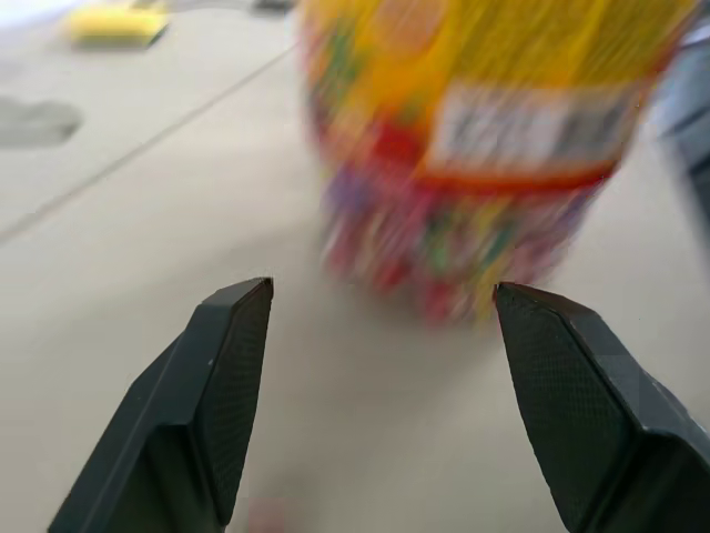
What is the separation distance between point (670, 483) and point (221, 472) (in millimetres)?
63

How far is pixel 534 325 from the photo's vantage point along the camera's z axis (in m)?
0.084

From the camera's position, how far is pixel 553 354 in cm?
7.5

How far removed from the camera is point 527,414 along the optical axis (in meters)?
0.086

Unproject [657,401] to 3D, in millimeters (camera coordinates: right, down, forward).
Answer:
(42, 18, 60)

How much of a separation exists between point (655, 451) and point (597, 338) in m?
0.018

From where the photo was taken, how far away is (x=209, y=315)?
2.93 inches

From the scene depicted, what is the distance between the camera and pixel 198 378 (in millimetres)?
63

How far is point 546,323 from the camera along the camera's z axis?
3.11 inches

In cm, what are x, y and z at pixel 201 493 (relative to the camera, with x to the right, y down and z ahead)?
(-2.3, 3.4, 6.5)

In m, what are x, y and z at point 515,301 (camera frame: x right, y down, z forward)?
(0.035, 0.007, 0.095)

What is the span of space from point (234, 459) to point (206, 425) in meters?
0.014

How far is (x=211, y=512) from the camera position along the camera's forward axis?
0.068 metres

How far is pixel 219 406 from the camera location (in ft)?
0.216

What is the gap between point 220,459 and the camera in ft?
0.218
